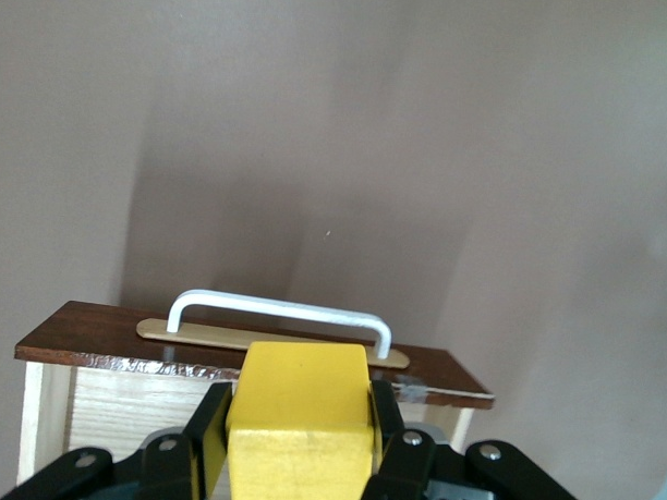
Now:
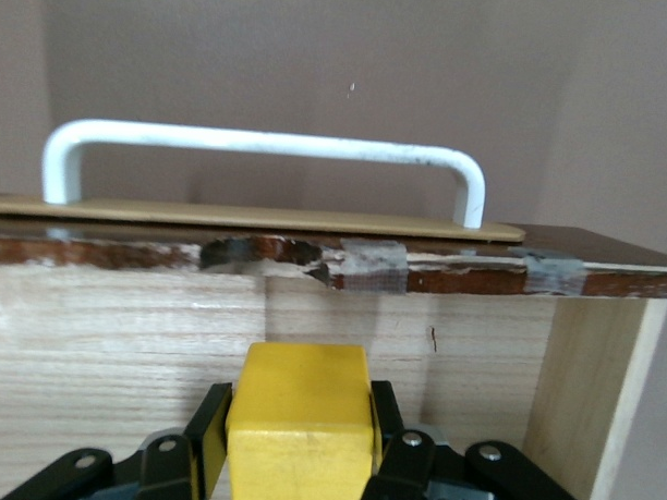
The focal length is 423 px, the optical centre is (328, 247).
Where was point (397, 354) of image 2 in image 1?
hidden
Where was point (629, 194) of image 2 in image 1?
[497, 314]
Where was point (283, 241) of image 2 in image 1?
hidden
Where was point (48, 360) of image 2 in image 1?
[131, 404]
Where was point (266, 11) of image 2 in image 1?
[279, 184]
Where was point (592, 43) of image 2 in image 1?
[479, 222]
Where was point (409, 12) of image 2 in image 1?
[368, 194]
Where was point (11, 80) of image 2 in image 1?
[105, 206]
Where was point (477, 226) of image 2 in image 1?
[385, 357]
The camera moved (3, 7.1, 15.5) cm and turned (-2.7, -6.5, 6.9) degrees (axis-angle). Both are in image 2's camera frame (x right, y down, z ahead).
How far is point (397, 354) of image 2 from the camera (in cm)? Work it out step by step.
Match in image 1: hidden, so can't triangulate
Depth by eye ≈ 21.6 cm
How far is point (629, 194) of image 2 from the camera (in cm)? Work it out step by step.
Match in image 1: (497, 314)
Lens distortion: small
Without the rotation = (497, 314) rotated by (2.7, 6.5, -6.9) degrees = (560, 272)
Disparity in y = 272 - 194 = 78 px
Pixels from centre = 272 - 247 = 25 px
Depth = (focal length * move down - pixels from centre * move ahead) / disparity = (423 * 7.1 - 25 * 15.5) / 78 = (3003.3 - 387.5) / 78 = 2615.8 / 78 = 33.5 cm
